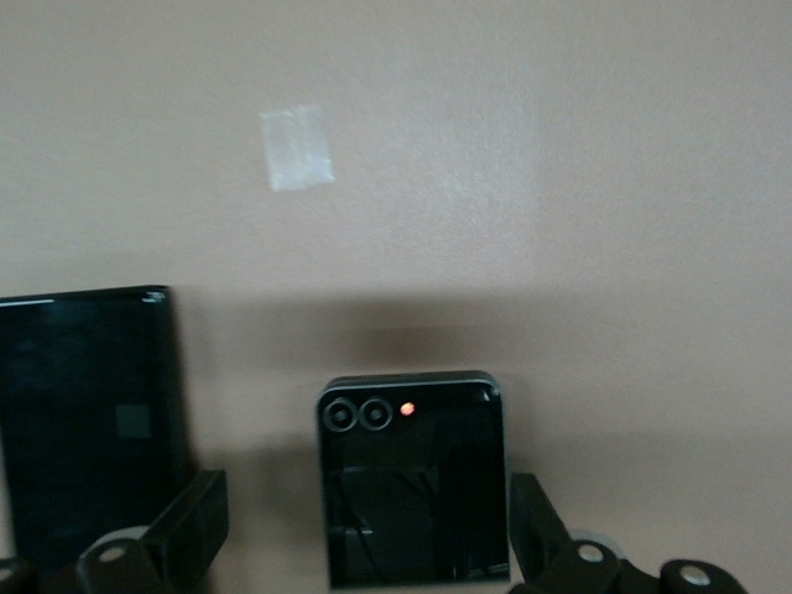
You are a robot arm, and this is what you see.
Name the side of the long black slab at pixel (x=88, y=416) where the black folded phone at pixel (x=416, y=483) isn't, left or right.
left
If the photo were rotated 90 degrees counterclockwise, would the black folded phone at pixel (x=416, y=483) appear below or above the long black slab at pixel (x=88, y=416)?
above
